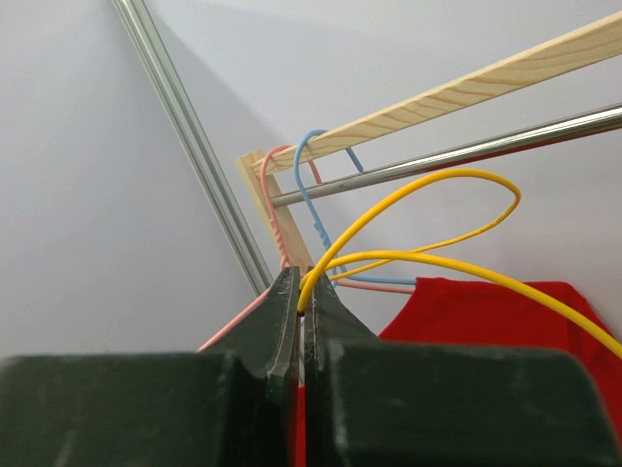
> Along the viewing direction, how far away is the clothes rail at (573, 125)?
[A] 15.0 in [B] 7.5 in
B
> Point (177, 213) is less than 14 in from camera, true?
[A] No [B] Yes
A
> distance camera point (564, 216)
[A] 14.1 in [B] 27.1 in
A
